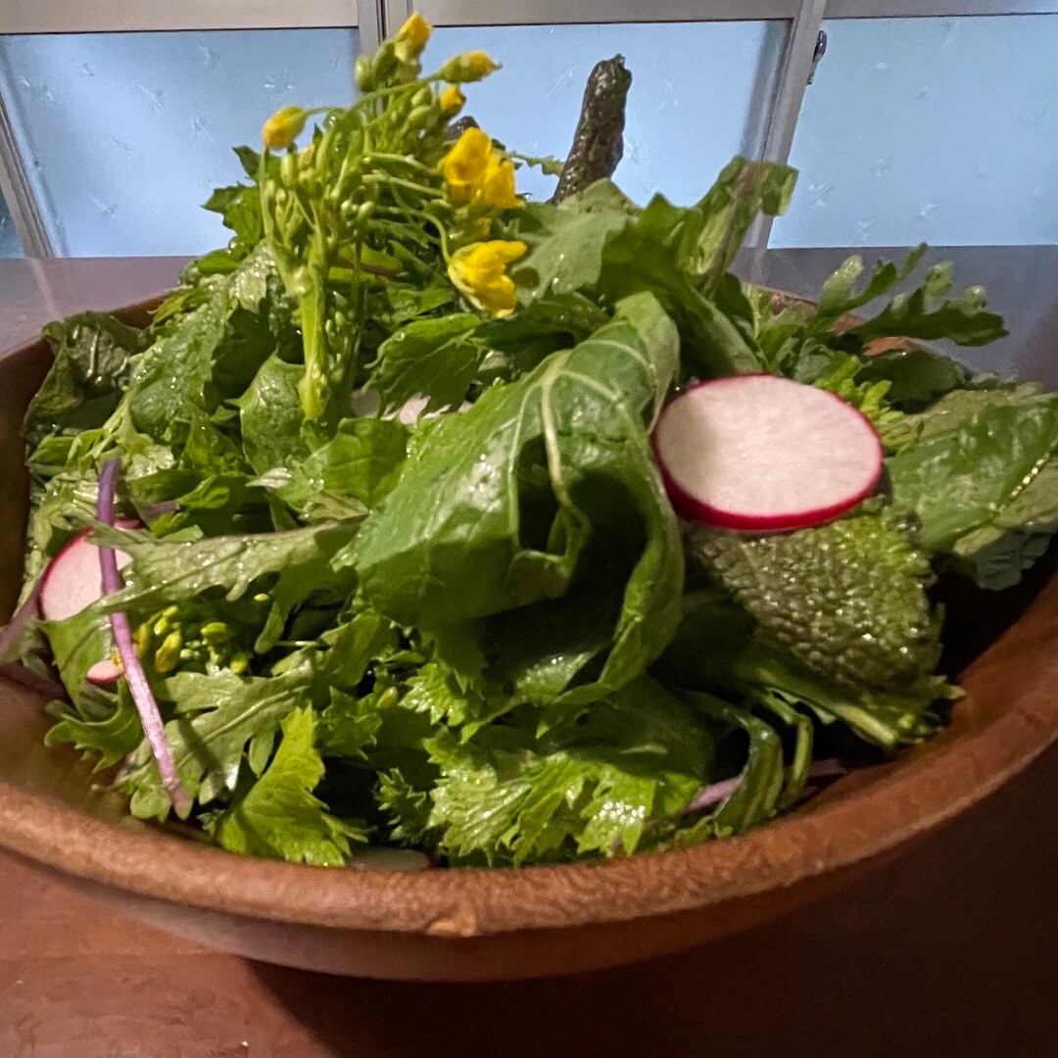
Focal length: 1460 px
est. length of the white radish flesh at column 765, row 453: 37 mm
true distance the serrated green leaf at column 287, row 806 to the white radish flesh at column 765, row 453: 94 mm
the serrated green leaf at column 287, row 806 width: 23 mm
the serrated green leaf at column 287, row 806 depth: 227 mm
